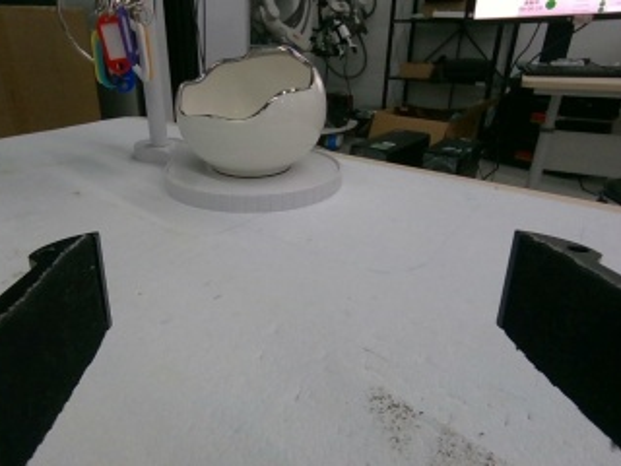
### Work out how far the bowl is from the camera's viewpoint.
[A] 32 cm
[B] 47 cm
[A]

### How wide does the hand have to open to take the bowl?
[A] 7 cm
[B] 12 cm
[B]

